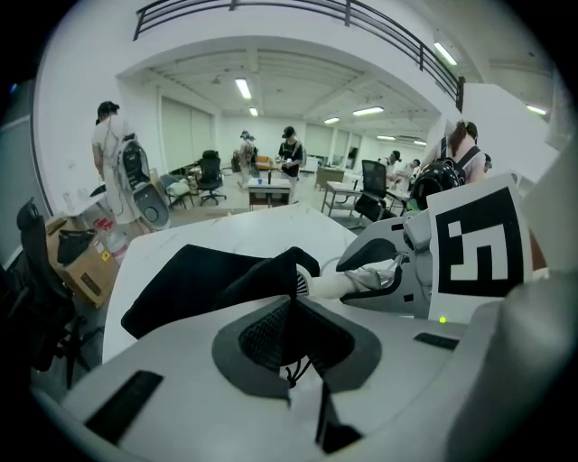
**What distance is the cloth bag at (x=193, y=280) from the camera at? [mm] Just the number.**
231

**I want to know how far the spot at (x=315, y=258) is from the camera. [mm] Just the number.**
343

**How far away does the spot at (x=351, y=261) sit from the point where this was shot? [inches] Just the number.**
6.9

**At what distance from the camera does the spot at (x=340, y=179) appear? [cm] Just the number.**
410.0

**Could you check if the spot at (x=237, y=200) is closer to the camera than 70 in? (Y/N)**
N

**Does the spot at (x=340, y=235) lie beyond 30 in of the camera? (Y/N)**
N

